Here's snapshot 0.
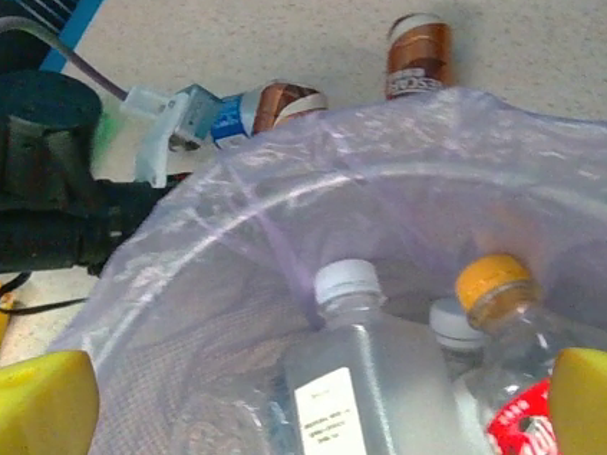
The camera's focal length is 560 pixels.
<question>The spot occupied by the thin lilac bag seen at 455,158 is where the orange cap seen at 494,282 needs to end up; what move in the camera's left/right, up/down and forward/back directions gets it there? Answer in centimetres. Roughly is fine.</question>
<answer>Left: 3 cm, up: 5 cm, back: 4 cm</answer>
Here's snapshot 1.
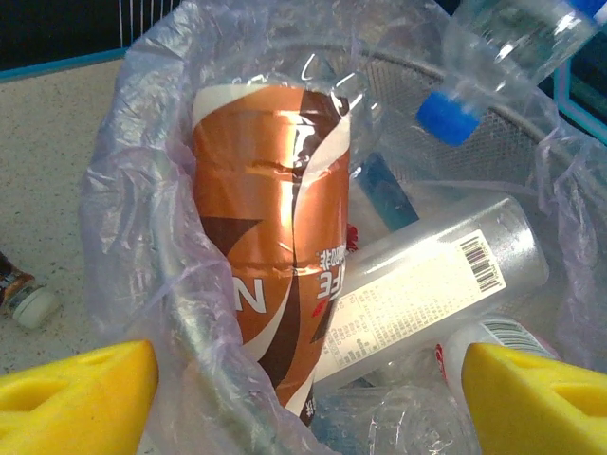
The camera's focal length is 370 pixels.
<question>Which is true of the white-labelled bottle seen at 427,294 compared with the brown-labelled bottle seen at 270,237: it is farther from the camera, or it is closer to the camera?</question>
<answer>Farther</answer>
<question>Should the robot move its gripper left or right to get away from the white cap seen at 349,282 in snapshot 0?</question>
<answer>Left</answer>
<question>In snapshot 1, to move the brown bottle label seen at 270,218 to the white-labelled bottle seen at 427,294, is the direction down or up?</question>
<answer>Down</answer>
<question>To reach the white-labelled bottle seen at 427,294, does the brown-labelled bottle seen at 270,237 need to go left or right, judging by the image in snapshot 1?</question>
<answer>Right</answer>
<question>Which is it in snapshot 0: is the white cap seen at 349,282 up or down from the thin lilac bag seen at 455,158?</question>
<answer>Down</answer>
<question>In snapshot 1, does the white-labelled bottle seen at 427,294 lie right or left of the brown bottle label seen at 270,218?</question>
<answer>Right</answer>
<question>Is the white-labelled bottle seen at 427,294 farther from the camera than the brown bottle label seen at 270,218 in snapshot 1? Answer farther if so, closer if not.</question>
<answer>Farther</answer>
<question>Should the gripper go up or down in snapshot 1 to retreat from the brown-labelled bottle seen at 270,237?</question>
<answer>Down</answer>
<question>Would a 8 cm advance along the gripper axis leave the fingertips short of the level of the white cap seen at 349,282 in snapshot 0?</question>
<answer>Yes</answer>
